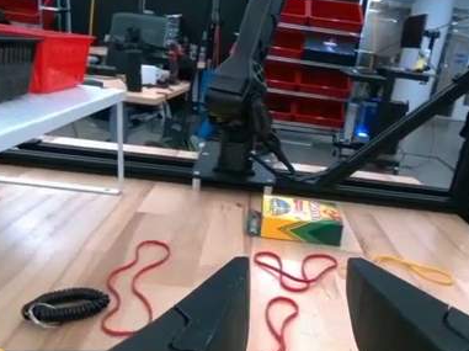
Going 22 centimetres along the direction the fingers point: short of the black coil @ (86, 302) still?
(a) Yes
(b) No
b
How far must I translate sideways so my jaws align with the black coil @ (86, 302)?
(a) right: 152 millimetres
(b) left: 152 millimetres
b
